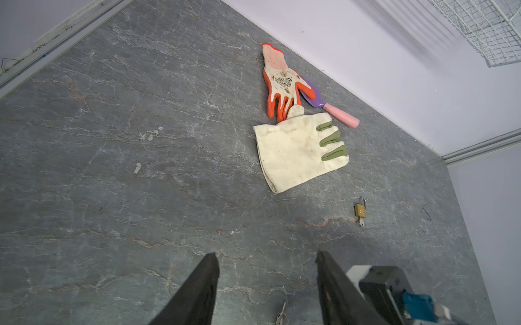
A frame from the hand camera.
1. Is the beige glove at (301, 148) thinner than 200 mm across? Answer in JSON.
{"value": true}
2. As the frame is displayed, does the orange glove at (285, 83) sit down or up from the beige glove at (301, 148)? Answer in JSON.
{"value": "up"}
3. Express, in the camera's frame, the shift needed to bring the purple trowel at (344, 117) to the location of the beige glove at (301, 148): left/right, up/down, forward/back. Give it in millimetres. Count right and down and forward as positive. Answer in JSON.
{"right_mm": -134, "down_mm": 81, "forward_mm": -87}
